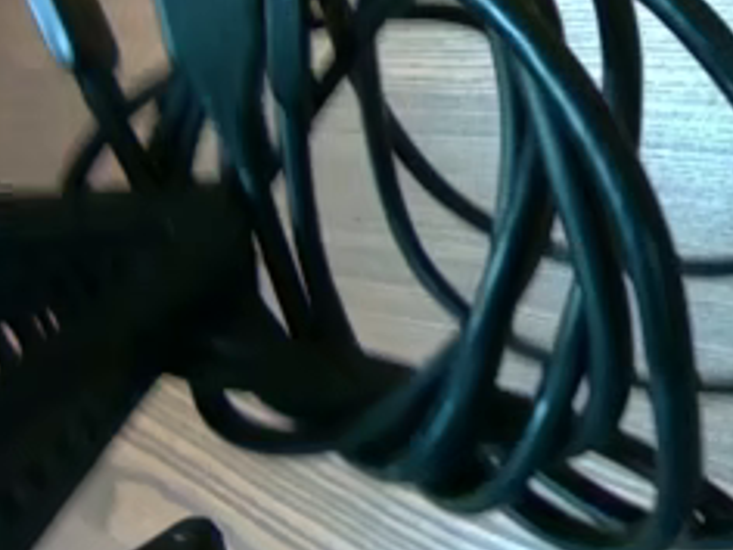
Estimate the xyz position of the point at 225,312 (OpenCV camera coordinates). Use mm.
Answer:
(-25, 7, 202)

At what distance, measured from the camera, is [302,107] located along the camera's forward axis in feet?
0.651

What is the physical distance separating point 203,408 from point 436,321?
23.8 centimetres

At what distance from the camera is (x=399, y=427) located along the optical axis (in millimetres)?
165

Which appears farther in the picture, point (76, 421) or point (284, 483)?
point (284, 483)

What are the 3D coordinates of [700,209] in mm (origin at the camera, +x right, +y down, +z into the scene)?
(114, -22, 332)

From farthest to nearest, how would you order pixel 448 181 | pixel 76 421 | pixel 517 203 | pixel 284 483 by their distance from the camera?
1. pixel 284 483
2. pixel 448 181
3. pixel 76 421
4. pixel 517 203

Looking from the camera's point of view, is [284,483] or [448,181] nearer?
[448,181]

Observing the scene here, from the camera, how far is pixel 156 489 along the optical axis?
0.602 meters

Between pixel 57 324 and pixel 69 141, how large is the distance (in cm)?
50.5

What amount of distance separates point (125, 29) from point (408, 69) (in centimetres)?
23.9

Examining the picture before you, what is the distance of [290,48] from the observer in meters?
0.194

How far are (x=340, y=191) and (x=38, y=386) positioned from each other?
0.306m

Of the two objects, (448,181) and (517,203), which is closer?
(517,203)

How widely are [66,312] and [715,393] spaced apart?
0.223m

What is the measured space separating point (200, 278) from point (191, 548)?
108 mm

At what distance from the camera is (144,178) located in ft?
0.683

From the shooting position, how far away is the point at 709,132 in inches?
12.92

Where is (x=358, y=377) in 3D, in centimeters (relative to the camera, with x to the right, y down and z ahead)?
(0.0, 1.8, 18.6)

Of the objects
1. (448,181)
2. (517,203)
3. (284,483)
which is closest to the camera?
(517,203)

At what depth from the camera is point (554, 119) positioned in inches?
4.95

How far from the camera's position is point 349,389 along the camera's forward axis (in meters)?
0.184

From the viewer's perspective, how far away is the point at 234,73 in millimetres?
197
